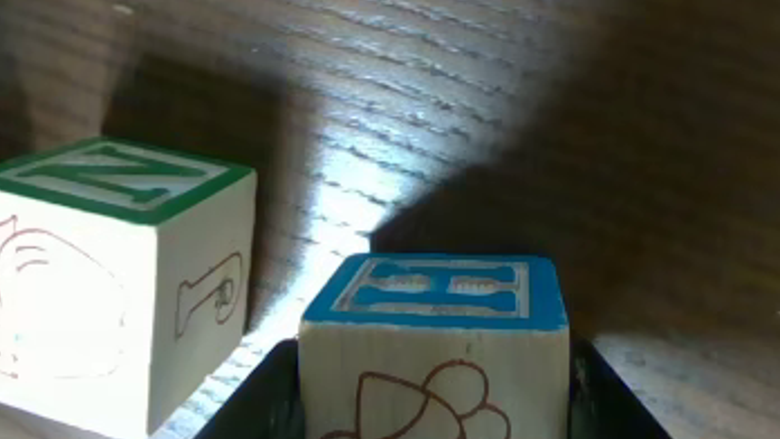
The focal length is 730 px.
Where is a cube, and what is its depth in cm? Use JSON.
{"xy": [433, 330], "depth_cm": 8.0}
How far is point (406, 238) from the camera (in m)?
0.11
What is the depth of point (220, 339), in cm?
10.7
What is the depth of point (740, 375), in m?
0.10
